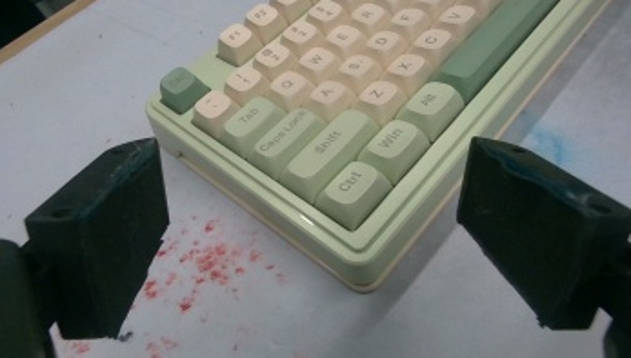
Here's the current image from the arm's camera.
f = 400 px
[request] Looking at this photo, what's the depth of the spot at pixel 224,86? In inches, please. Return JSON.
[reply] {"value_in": 7.1}
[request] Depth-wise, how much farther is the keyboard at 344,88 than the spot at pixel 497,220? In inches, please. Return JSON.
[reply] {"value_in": 3.0}
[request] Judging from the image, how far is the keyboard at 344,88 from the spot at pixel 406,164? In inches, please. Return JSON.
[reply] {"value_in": 1.8}
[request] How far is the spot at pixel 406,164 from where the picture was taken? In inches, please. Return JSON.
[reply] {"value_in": 5.6}
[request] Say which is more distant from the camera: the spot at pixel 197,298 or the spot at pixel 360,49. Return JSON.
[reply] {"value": "spot at pixel 360,49"}
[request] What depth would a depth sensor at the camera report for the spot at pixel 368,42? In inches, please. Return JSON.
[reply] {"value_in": 7.1}
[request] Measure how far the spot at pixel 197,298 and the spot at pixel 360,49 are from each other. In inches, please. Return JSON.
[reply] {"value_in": 5.1}
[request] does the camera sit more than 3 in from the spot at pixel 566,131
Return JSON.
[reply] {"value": true}
